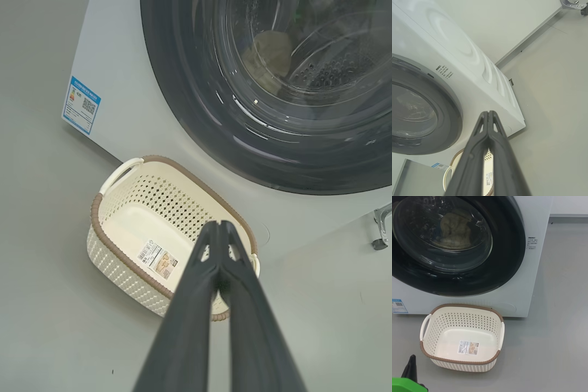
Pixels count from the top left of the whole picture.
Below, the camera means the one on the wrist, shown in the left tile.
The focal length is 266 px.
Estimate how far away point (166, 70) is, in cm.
40.2
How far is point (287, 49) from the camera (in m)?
0.396
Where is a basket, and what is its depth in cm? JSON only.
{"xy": [124, 218], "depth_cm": 56.5}
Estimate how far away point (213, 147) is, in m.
0.451
